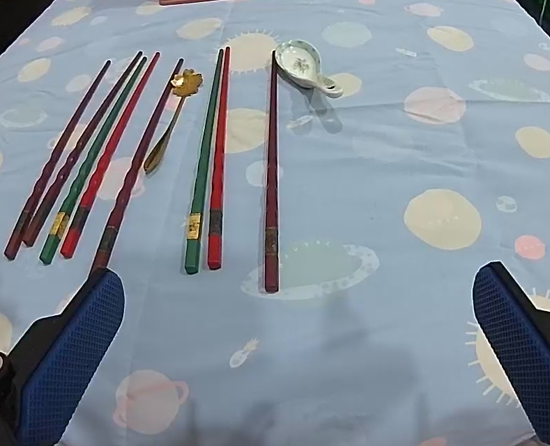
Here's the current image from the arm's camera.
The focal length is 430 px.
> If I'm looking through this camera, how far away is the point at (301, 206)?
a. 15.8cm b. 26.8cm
b. 26.8cm
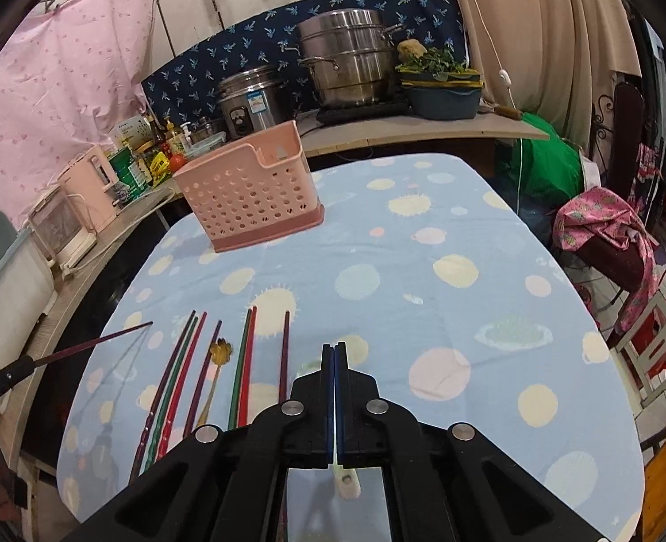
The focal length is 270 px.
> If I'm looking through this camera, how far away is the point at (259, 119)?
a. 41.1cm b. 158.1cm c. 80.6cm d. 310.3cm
c. 80.6cm
